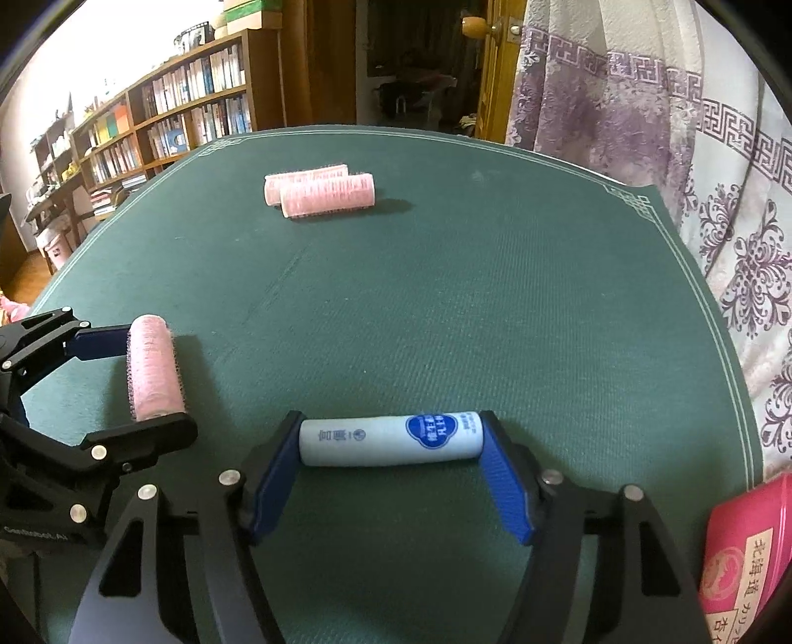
Query: checking depth order, the pink hair roller at <339, 193> or the blue label at <430, 430> nearer the camera?
[A] the blue label [B] the pink hair roller
Result: A
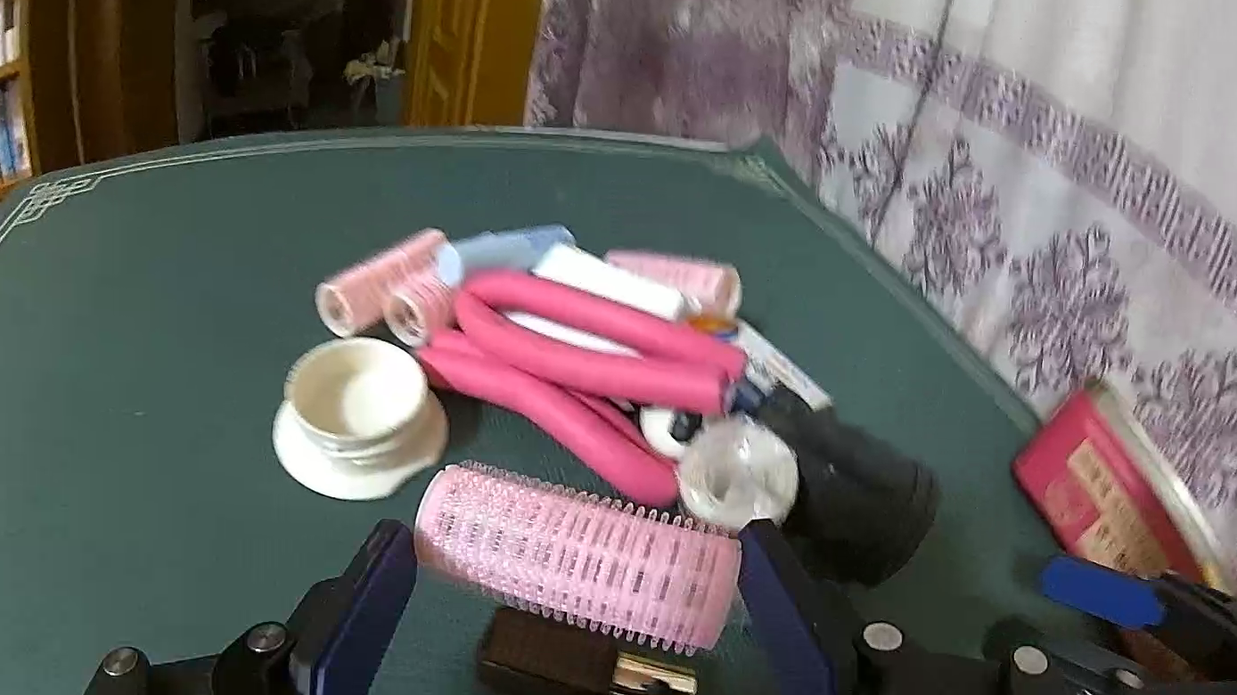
Query: checking depth order, the large pink hair roller at <589, 561> or the white cup-shaped lid at <351, 392> nearer the camera?
[A] the white cup-shaped lid [B] the large pink hair roller
Result: B
